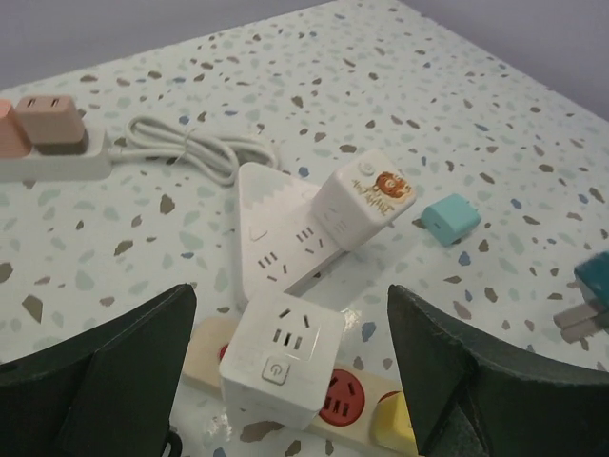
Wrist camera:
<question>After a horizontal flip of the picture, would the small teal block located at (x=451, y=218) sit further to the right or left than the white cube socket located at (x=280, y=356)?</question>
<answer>left</answer>
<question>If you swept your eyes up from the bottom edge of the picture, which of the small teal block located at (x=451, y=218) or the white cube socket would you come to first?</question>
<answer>the white cube socket</answer>
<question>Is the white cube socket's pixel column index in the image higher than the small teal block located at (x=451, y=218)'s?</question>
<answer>no</answer>
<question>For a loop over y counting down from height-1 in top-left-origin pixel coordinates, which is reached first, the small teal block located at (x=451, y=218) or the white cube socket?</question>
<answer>the white cube socket</answer>
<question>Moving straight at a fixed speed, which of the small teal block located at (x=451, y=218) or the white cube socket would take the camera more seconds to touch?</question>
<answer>the small teal block</answer>
